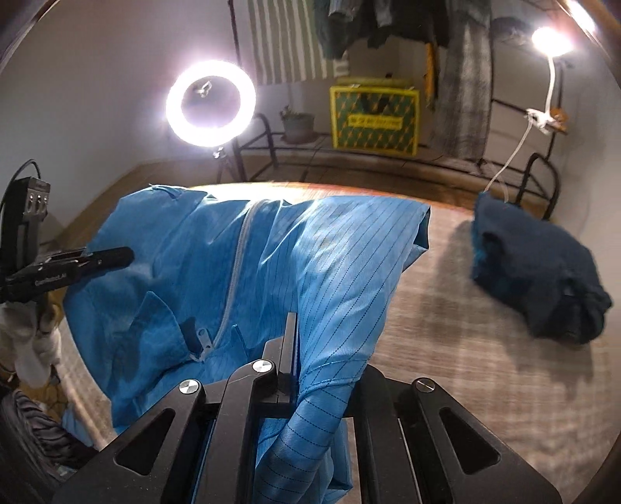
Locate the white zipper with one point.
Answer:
[237, 272]

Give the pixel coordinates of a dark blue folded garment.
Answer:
(540, 268)

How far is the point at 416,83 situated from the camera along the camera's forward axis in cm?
73.3

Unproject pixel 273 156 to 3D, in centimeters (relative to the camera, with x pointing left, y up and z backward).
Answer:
(18.9, 58.6, -130.5)

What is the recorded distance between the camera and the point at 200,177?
4.864 ft

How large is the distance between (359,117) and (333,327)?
913 mm

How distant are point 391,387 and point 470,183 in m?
1.390

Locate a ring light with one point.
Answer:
(212, 103)

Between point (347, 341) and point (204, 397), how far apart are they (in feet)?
0.170

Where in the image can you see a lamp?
(551, 41)

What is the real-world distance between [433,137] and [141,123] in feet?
7.938

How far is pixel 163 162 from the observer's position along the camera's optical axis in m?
1.900

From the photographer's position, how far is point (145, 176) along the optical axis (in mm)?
1722

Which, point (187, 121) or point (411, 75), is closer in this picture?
point (187, 121)

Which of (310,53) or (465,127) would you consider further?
(310,53)

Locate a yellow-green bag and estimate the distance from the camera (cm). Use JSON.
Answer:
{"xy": [375, 116], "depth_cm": 75.5}

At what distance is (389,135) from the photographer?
0.787m

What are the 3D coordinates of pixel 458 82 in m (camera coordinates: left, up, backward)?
(-0.448, 0.509, -0.445)

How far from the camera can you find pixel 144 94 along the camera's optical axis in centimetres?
139.2

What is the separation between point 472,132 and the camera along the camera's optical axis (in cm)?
58.2

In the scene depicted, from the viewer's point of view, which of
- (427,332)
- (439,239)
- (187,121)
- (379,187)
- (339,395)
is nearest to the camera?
(339,395)

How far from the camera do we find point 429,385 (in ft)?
0.210
